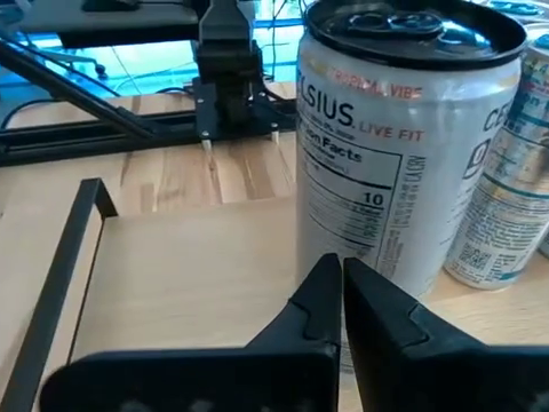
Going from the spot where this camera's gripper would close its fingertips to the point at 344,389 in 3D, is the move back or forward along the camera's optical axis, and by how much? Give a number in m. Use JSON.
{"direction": "forward", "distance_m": 0.067}

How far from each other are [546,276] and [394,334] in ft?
0.698

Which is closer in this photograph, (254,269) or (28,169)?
(254,269)

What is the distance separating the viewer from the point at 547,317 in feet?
0.632

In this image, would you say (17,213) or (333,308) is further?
(17,213)

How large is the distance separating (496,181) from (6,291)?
18.02 inches

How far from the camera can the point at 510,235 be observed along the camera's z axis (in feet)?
0.570

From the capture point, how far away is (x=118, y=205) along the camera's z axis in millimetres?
498

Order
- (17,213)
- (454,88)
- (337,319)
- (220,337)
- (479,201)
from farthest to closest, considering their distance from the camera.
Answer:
1. (17,213)
2. (220,337)
3. (479,201)
4. (454,88)
5. (337,319)

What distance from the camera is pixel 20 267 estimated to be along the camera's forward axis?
430 millimetres

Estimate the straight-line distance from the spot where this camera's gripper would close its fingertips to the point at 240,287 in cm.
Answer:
12.4

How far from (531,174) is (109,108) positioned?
1.751ft

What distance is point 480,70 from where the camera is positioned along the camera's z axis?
0.296ft

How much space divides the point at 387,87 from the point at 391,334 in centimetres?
6.0

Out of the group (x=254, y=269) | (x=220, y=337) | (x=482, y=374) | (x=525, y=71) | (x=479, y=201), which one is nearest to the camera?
(x=482, y=374)

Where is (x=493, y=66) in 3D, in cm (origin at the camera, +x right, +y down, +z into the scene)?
(5.7, -3.6, 9.1)

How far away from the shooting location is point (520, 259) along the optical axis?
0.606 ft

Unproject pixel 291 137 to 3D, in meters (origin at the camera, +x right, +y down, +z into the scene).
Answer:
(0.028, -0.110, 0.600)

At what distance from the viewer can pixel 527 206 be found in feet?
0.526

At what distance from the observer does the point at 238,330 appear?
20.0 centimetres

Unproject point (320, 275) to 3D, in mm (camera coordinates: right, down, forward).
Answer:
(11, 16, 88)

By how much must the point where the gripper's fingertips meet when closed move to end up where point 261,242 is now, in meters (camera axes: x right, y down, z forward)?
(-0.031, 0.005, 0.138)

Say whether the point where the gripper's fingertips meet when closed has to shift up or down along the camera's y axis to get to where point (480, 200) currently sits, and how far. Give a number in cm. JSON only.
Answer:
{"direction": "up", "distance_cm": 2.1}

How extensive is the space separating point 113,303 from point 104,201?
0.243 ft

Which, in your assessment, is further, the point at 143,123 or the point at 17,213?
the point at 143,123

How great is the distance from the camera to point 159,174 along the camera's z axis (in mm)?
543

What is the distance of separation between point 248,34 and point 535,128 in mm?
438
